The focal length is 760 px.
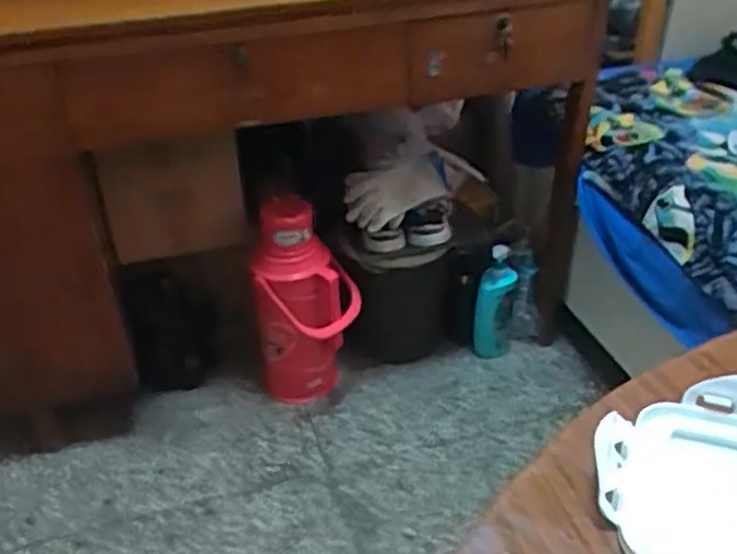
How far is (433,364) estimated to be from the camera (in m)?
1.511

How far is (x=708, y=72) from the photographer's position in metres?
1.494

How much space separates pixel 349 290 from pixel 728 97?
0.820m

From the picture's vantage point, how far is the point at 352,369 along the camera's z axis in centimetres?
163.5

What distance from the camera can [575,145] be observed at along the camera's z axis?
56.92 inches

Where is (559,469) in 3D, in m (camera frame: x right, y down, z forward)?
(0.095, 0.095, 0.376)

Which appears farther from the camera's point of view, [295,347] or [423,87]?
[295,347]

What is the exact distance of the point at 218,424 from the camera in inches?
56.94

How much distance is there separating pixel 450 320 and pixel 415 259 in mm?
260

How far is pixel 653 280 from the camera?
4.048ft

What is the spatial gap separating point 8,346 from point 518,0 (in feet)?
3.572

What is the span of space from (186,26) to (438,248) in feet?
2.075

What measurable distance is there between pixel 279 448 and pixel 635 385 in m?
1.063

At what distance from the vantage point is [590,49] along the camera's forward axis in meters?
1.313

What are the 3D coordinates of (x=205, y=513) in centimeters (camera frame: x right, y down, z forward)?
(-27.8, 40.3, 130.0)

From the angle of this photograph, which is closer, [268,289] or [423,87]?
[423,87]

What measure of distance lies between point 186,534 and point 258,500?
13.0 centimetres

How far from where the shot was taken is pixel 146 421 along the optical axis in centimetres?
147.7

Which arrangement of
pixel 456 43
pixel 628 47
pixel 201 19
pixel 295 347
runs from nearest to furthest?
1. pixel 201 19
2. pixel 456 43
3. pixel 295 347
4. pixel 628 47

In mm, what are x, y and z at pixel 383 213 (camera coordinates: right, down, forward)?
(27, -115, 1372)

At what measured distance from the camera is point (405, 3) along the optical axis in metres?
1.120

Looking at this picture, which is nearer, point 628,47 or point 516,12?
point 516,12

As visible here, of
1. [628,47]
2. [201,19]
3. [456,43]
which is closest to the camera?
[201,19]
